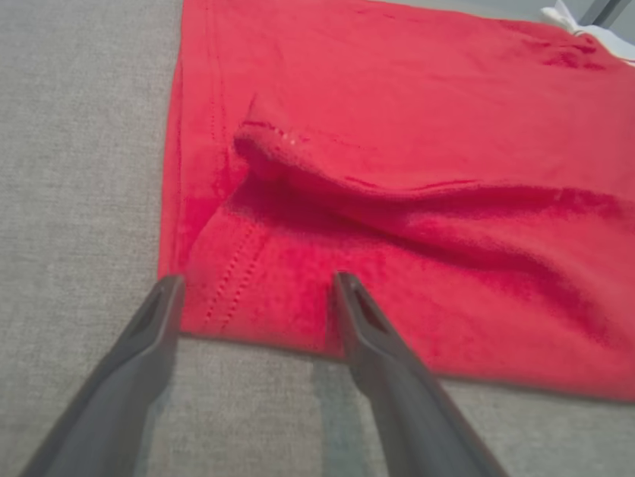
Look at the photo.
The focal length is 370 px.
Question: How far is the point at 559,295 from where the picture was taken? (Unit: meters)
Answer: The point at 559,295 sits about 0.127m away.

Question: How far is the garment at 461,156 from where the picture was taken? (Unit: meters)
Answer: The garment at 461,156 sits about 0.169m away.

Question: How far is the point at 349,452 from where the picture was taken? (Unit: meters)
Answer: The point at 349,452 sits about 0.097m away.

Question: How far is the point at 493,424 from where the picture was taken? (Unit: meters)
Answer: The point at 493,424 sits about 0.112m away.

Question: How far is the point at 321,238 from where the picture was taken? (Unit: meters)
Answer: The point at 321,238 sits about 0.120m away.

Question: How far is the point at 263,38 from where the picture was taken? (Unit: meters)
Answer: The point at 263,38 sits about 0.191m away.

